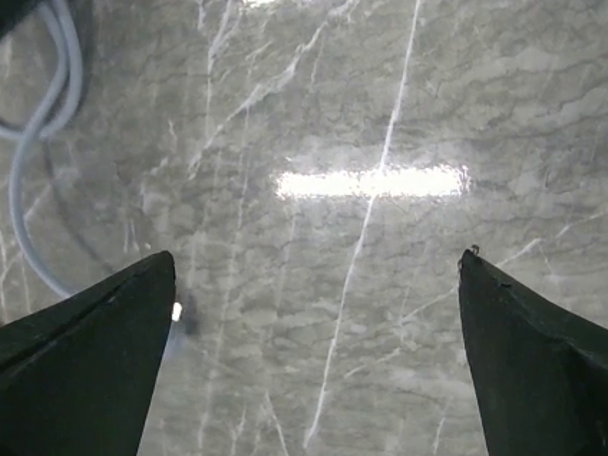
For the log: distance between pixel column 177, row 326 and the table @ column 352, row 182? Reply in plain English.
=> A straight line from pixel column 177, row 326 to the table @ column 352, row 182 would be 18.1cm long.
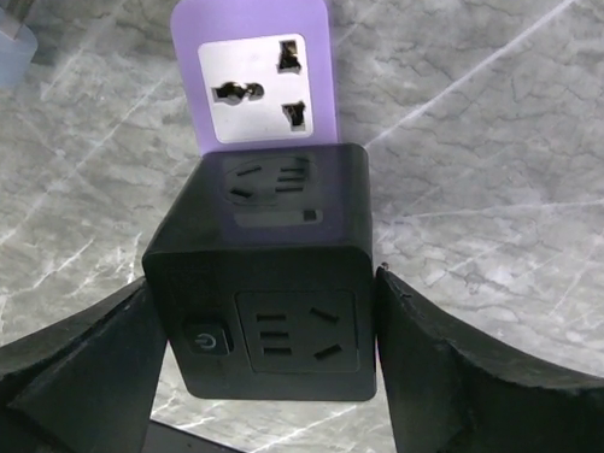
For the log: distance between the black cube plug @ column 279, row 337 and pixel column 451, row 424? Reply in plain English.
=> A straight line from the black cube plug @ column 279, row 337 to pixel column 451, row 424 would be 6.1cm long.
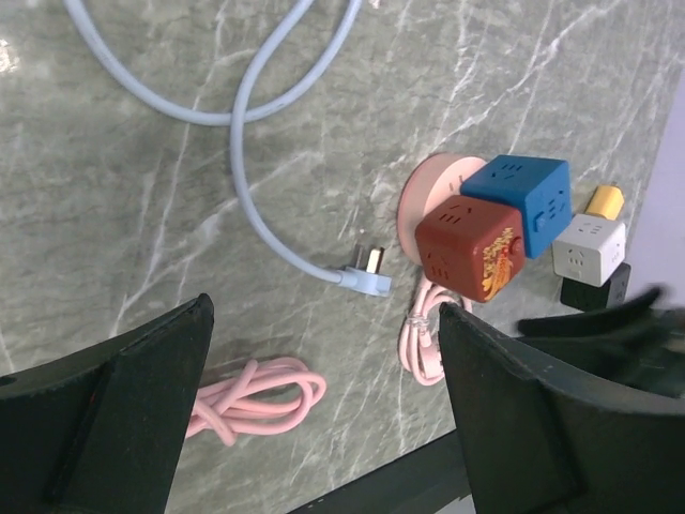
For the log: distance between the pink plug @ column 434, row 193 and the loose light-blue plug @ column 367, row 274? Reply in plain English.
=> A straight line from the pink plug @ column 434, row 193 to the loose light-blue plug @ column 367, row 274 would be 8.2cm long.
